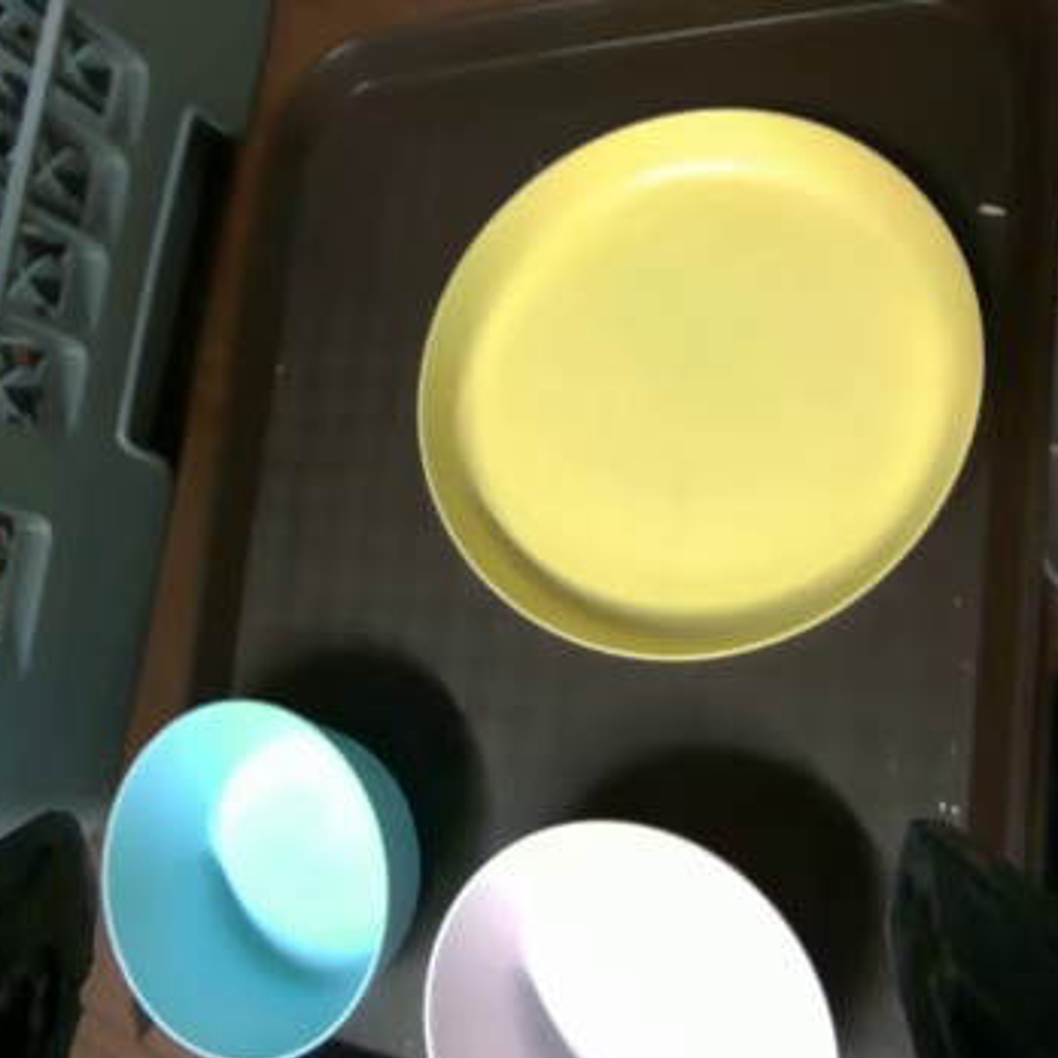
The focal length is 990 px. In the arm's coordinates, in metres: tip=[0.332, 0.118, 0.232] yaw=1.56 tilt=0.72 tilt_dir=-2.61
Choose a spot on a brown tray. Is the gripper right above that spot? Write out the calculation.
Brown tray: pixel (782, 749)
Going straight down, the gripper lands at: (800, 775)
Offset right in the image ~ -0.005 m
Offset up in the image ~ 0.008 m
Image right, in the arm's axes = (cos(yaw), sin(yaw)) = (cos(1.56), sin(1.56)) = (0.011, 1.000)
Image up, in the arm's axes = (-sin(yaw), cos(yaw)) = (-1.000, 0.011)
Move = offset right * image right + offset up * image up = -0.005 * (0.011, 1.000) + 0.008 * (-1.000, 0.011) = (-0.008, -0.005) m
New position = tip + move = (0.332, 0.118) + (-0.008, -0.005) = (0.324, 0.113) m
Distance to move = sqrt((-0.008)**2 + (-0.005)**2) = 0.009 m
Lined up (within 0.02 m)? 0.009 < 0.02, so yes
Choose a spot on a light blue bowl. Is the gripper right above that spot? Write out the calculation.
Light blue bowl: pixel (262, 855)
Going straight down, the gripper lands at: (800, 775)
Offset right in the image ~ -0.203 m
Offset up in the image ~ -0.036 m
Image right, in the arm's axes = (cos(yaw), sin(yaw)) = (cos(1.56), sin(1.56)) = (0.011, 1.000)
Image up, in the arm's axes = (-sin(yaw), cos(yaw)) = (-1.000, 0.011)
Move = offset right * image right + offset up * image up = -0.203 * (0.011, 1.000) + (-0.036) * (-1.000, 0.011) = (0.034, -0.203) m
New position = tip + move = (0.332, 0.118) + (0.034, -0.203) = (0.366, -0.085) m
Distance to move = sqrt(0.034**2 + (-0.203)**2) = 0.206 m
Lined up (within 0.02 m)? 0.206 >= 0.02, so no
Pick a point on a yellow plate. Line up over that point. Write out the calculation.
Yellow plate: pixel (703, 360)
Going straight down, the gripper lands at: (800, 775)
Offset right in the image ~ -0.025 m
Offset up in the image ~ 0.140 m
Image right, in the arm's axes = (cos(yaw), sin(yaw)) = (cos(1.56), sin(1.56)) = (0.011, 1.000)
Image up, in the arm's axes = (-sin(yaw), cos(yaw)) = (-1.000, 0.011)
Move = offset right * image right + offset up * image up = -0.025 * (0.011, 1.000) + 0.140 * (-1.000, 0.011) = (-0.140, -0.023) m
New position = tip + move = (0.332, 0.118) + (-0.140, -0.023) = (0.192, 0.095) m
Distance to move = sqrt((-0.140)**2 + (-0.023)**2) = 0.142 m
Already lined up (within 0.02 m)? 0.142 >= 0.02, so no
